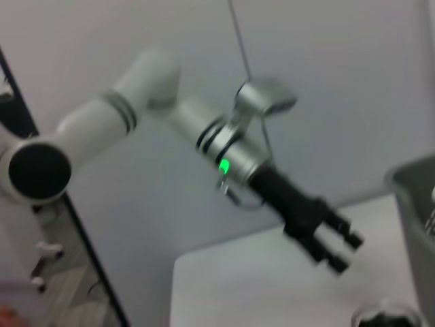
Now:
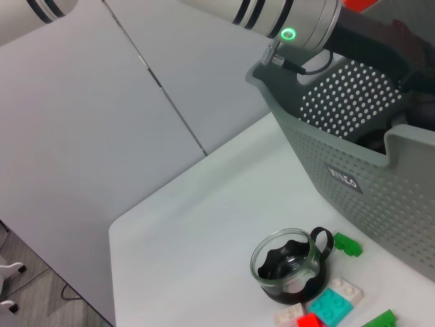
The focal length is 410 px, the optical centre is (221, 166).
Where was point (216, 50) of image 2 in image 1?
[334, 123]
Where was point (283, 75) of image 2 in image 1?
[419, 184]
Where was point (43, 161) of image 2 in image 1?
[139, 180]
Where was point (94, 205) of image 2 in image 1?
[168, 234]
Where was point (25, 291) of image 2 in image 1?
[56, 276]
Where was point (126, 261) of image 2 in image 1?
[186, 306]
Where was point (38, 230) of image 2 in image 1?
[110, 241]
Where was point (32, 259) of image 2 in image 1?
[71, 247]
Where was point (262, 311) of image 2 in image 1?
out of view
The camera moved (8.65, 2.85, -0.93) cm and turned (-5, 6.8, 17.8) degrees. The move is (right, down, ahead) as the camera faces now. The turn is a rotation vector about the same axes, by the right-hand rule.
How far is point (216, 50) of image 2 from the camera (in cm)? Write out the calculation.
Match in image 1: (334, 123)
Lens distortion: small
Without the rotation = (334, 123) rotated by (5, -6.8, -17.8) degrees = (261, 63)
Shift in x = 261 - 216 = 45 px
Pixels from centre = 261 - 221 = 40 px
Depth = (focal length × move right - pixels from centre × move ahead) / shift = (410 × 8.65 - 40 × (-0.93)) / 45 = (3546.5 - (-37.2)) / 45 = 3583.7 / 45 = 79.6 cm
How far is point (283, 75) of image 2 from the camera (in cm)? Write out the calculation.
Match in image 1: (419, 184)
Lens distortion: small
Without the rotation = (419, 184) rotated by (5, -6.8, -17.8) degrees = (355, 97)
Shift in x = 355 - 283 = 72 px
Pixels from centre = 355 - 221 = 134 px
Depth = (focal length × move right - pixels from centre × move ahead) / shift = (410 × 8.65 - 134 × (-0.93)) / 72 = (3546.5 - (-124.62)) / 72 = 3671.12 / 72 = 51.0 cm
